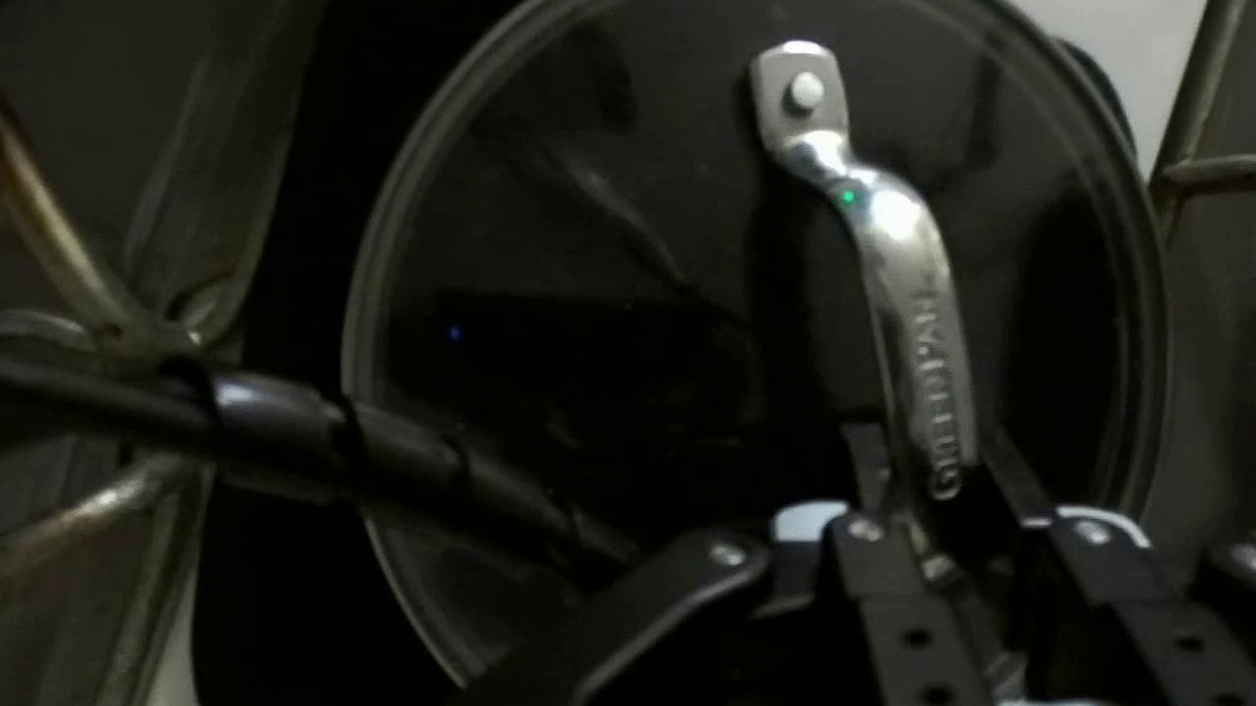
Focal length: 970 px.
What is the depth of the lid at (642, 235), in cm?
19.5
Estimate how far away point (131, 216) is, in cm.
17.1
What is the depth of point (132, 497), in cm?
14.2
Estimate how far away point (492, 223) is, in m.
0.17
